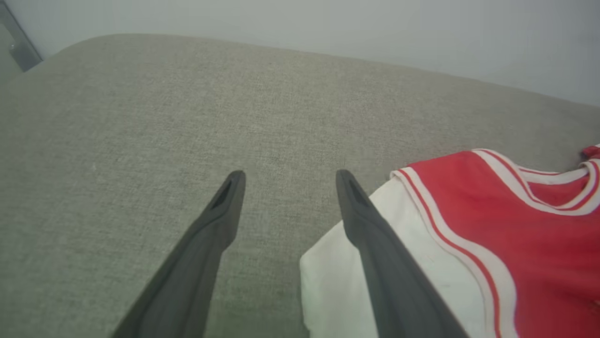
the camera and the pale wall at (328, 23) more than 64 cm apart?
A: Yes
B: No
B: No
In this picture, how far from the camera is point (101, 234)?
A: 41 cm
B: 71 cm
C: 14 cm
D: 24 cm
C: 14 cm
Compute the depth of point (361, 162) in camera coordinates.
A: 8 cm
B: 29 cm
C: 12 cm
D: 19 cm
D: 19 cm
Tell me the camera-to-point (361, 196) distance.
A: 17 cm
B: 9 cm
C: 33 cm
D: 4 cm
B: 9 cm
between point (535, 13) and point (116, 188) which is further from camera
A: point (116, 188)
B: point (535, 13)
B: point (535, 13)
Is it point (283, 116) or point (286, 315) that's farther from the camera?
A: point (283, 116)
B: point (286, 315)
A: point (283, 116)
